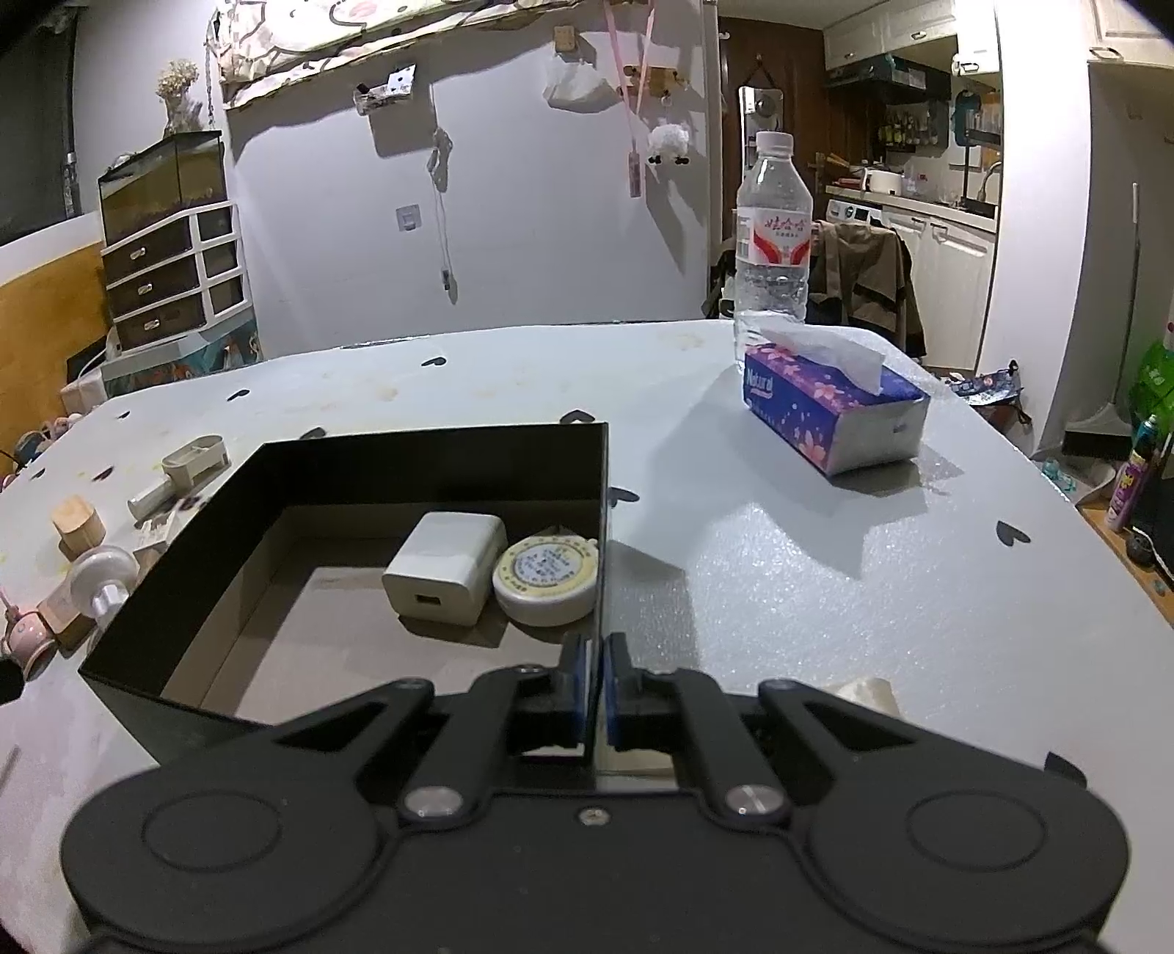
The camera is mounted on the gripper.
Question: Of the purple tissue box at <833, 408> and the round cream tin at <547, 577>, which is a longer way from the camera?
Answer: purple tissue box

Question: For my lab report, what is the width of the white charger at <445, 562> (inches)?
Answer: 1.9

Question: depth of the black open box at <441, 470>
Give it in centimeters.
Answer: 27.1

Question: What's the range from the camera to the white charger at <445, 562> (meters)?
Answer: 0.236

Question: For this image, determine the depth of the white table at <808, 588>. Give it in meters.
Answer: 0.252

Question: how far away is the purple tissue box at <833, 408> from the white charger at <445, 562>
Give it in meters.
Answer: 0.235

